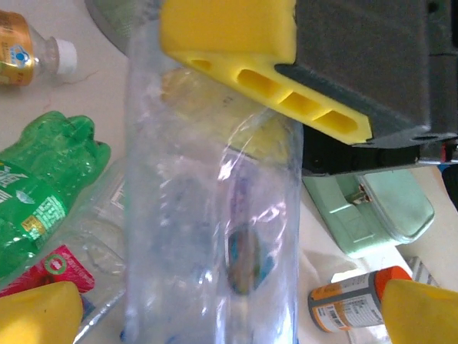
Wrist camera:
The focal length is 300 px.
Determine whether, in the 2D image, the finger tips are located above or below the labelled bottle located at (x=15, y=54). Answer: below
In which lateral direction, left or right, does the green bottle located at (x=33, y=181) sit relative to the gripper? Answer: left
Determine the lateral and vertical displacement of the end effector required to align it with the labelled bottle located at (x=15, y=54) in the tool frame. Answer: left 6.6 inches / up 2.4 inches
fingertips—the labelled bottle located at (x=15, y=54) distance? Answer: 10.1 inches
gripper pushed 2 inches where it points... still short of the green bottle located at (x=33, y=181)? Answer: yes
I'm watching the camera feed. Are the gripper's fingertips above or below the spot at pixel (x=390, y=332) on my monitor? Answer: above
